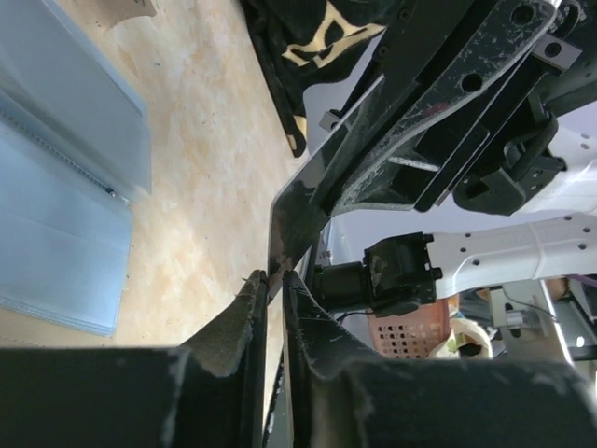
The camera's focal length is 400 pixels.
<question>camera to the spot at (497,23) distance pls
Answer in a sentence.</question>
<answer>The range from the camera to the spot at (497,23) is 17 centimeters.</answer>
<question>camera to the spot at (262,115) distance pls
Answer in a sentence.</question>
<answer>The range from the camera to the spot at (262,115) is 47 centimeters.</answer>
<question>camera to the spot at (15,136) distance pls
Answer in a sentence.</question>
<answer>The range from the camera to the spot at (15,136) is 14 centimeters.</answer>
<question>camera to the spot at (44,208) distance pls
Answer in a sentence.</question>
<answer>The range from the camera to the spot at (44,208) is 15 centimeters.</answer>
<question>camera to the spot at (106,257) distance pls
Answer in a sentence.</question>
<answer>The range from the camera to the spot at (106,257) is 17 centimeters.</answer>
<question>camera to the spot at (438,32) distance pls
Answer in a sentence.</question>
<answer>The range from the camera to the spot at (438,32) is 17 centimeters.</answer>
